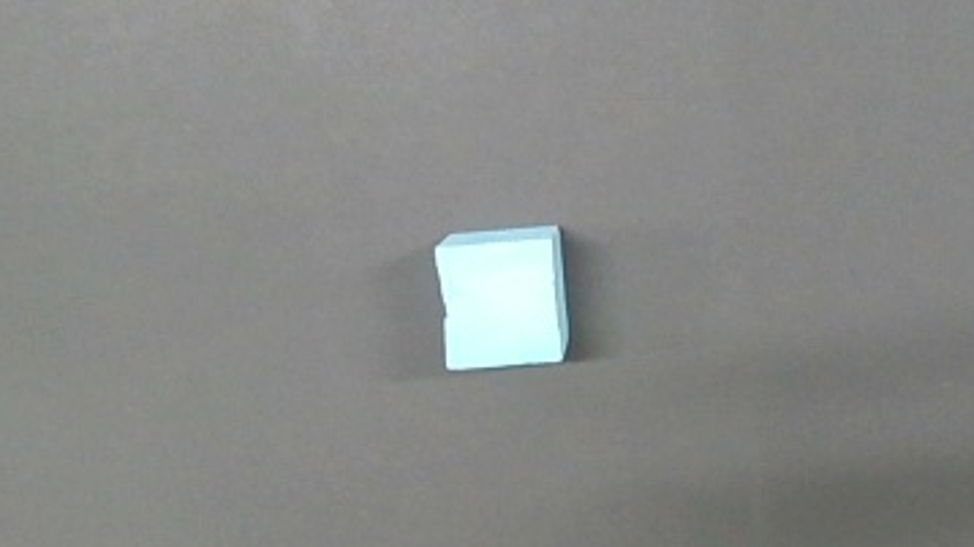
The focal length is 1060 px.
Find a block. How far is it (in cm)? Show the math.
Location: (501, 278)
Opposite edges: (497, 232), (508, 365)
Span in pixels = sqrt((508 - 497)^2 + (365 - 232)^2) = 133 px
Physical span: about 6.5 cm
Distance = focal length * physical span / span in pixels = 1060 * 6.5 / 133 = 51.8 cm
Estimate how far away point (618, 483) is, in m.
0.603
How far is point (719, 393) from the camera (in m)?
0.589
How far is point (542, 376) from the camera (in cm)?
58.7
